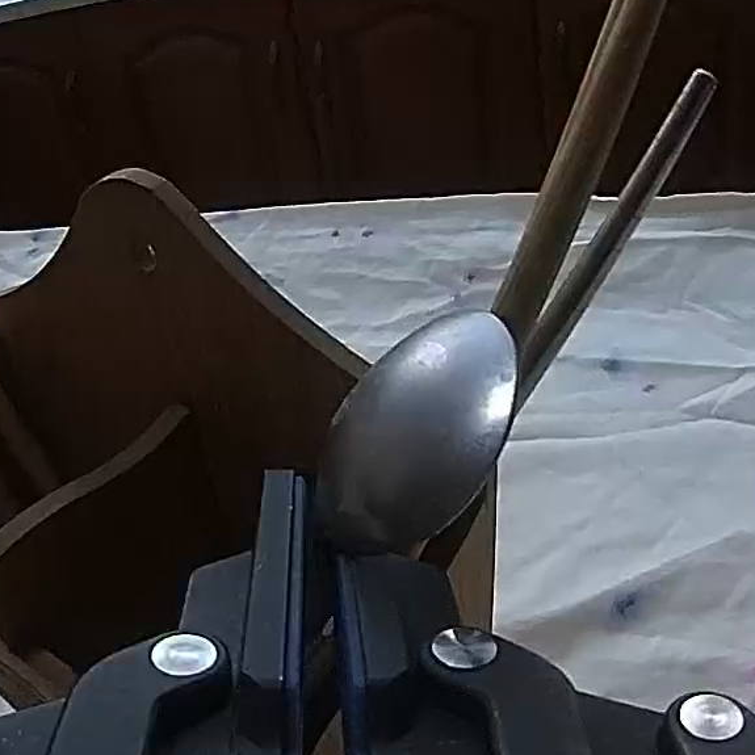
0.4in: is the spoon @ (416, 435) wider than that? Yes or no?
Yes.
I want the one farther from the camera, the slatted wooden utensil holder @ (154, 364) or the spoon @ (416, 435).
The slatted wooden utensil holder.
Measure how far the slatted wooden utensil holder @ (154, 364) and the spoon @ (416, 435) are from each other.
3in.
